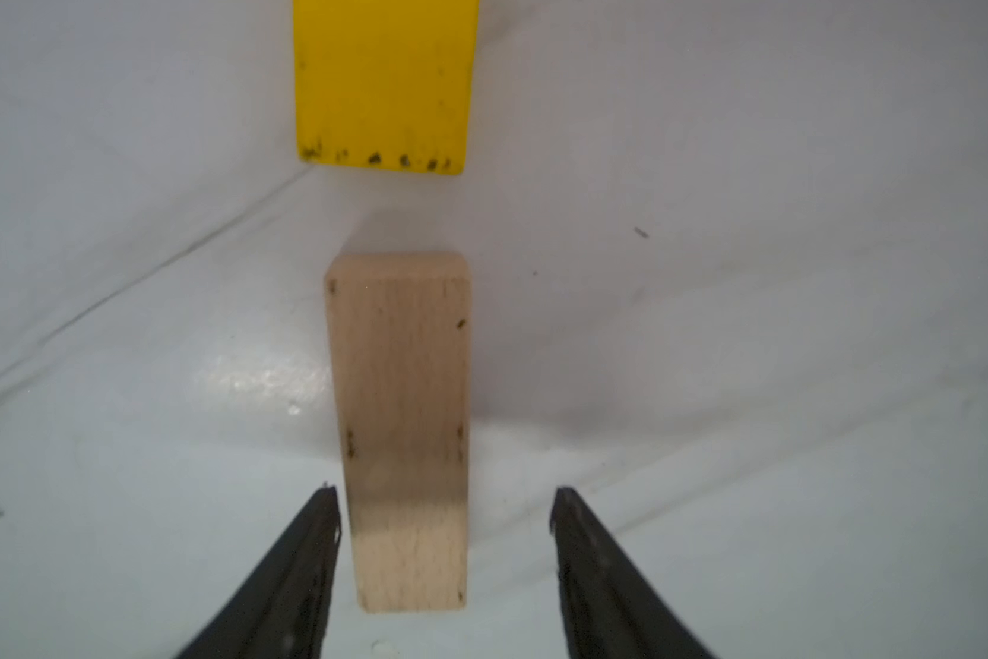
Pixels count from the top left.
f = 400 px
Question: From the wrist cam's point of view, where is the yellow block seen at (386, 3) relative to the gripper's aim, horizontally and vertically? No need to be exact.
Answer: left by 0 in; up by 4 in

